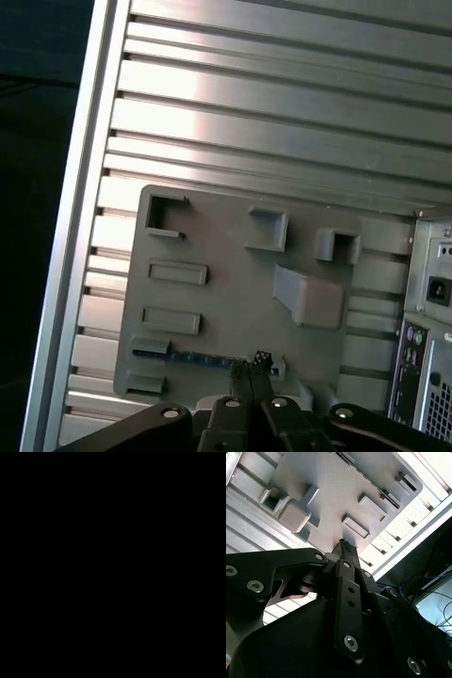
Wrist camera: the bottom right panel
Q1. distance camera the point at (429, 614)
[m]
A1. 1.45

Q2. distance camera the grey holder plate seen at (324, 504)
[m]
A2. 0.33

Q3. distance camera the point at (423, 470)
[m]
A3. 0.31

